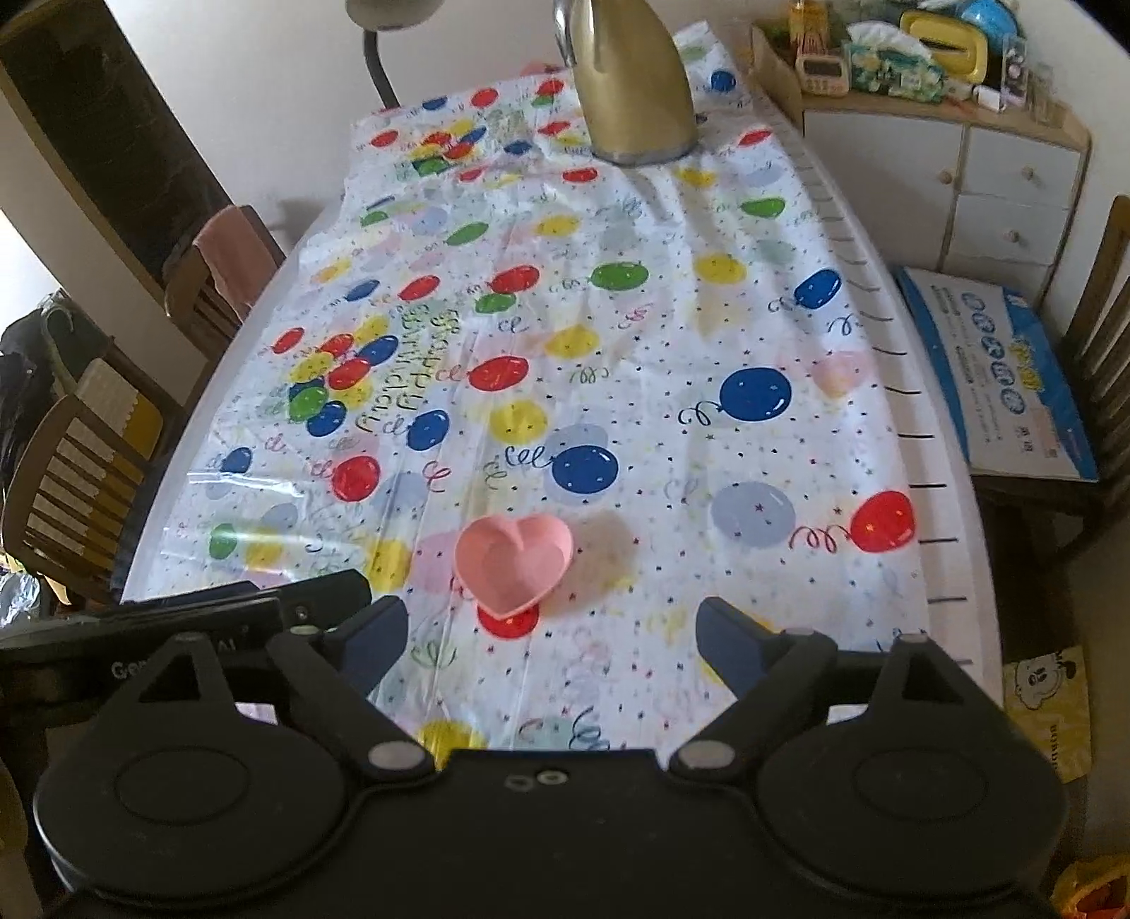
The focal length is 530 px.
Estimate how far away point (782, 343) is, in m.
0.358
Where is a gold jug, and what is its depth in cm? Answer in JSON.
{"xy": [629, 75], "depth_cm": 45.7}
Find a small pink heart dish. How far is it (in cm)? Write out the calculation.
Position in the image: (508, 560)
Edges: (468, 591), (559, 518)
Apparent size = sqrt((559 - 468)**2 + (591 - 518)**2) = 117 px
Physical size ~ 7.1 cm
Distance = focal length * physical size / apparent size = 530 * 7.1 / 117 = 32.2 cm
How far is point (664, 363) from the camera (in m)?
0.381
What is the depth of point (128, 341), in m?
1.555
